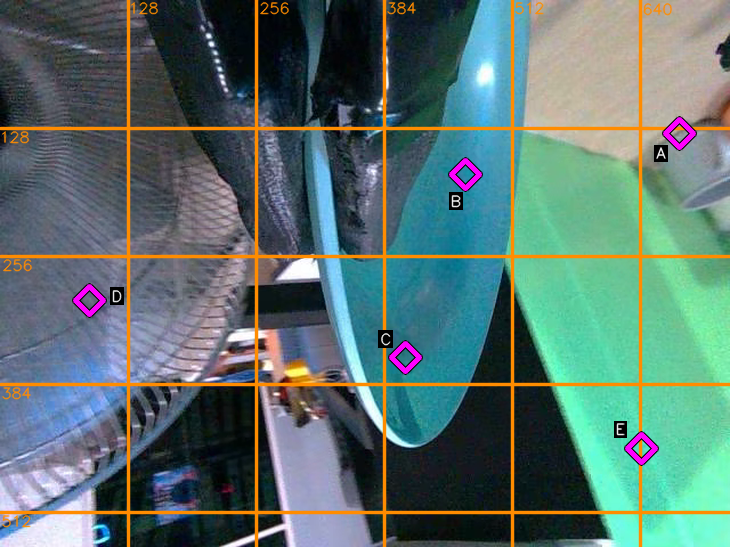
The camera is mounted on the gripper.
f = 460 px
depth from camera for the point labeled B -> around 222 millimetres
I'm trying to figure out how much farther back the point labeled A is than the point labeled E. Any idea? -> around 229 millimetres
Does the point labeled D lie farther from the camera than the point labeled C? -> yep
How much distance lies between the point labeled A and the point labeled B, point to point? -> around 493 millimetres
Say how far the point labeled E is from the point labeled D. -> around 373 millimetres
